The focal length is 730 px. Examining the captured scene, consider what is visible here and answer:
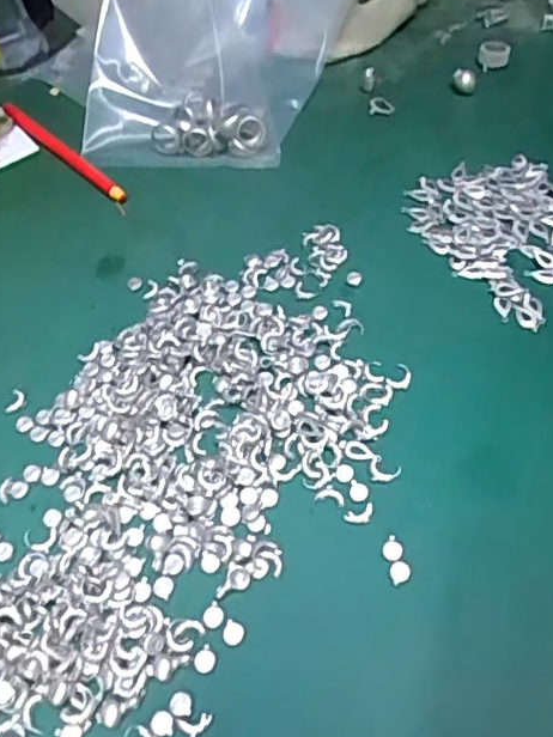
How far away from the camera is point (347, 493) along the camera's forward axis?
357 mm

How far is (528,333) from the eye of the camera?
0.404 m

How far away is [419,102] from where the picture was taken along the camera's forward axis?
1.776 feet

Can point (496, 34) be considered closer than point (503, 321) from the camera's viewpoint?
No

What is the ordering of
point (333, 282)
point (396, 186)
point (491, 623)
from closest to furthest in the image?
point (491, 623) → point (333, 282) → point (396, 186)

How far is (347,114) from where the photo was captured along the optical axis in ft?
1.793

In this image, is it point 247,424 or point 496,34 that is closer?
point 247,424

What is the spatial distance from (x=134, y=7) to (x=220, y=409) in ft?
1.192

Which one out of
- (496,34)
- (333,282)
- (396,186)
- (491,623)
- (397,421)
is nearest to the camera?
(491,623)

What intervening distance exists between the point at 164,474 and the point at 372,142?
294 mm

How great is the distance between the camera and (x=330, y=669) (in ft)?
1.026

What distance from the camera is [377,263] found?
445 millimetres

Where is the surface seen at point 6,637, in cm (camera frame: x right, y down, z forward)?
(-11.9, 11.8, 32.7)

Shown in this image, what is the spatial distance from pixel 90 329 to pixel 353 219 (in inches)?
7.05

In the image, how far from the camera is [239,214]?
48.0cm

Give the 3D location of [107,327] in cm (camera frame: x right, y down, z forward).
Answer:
(-10.1, -2.5, 43.6)

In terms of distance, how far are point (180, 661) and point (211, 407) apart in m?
0.128

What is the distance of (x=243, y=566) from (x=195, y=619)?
0.101 ft

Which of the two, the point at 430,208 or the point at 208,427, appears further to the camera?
the point at 430,208

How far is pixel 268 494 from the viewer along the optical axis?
0.360m

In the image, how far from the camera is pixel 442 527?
1.121ft

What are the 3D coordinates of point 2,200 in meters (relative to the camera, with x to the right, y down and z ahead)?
(-0.196, -0.121, 0.520)

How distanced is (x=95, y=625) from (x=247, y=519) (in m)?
0.082
